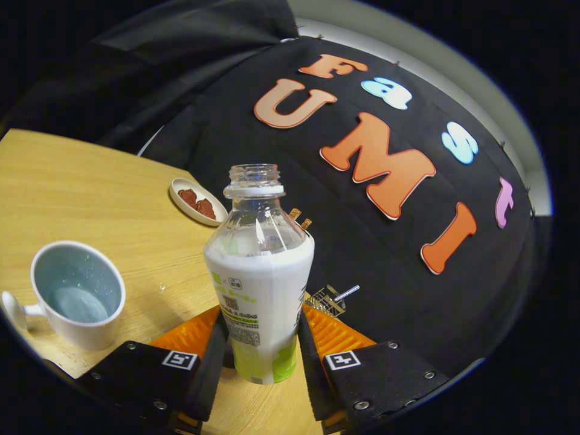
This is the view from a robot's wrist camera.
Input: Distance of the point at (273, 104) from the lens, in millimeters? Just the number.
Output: 683
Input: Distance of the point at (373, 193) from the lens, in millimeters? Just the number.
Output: 581
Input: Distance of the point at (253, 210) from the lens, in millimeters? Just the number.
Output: 95
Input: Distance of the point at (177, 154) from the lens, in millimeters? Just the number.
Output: 767
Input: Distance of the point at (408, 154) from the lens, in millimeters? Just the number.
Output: 565
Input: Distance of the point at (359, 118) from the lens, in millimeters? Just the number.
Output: 608
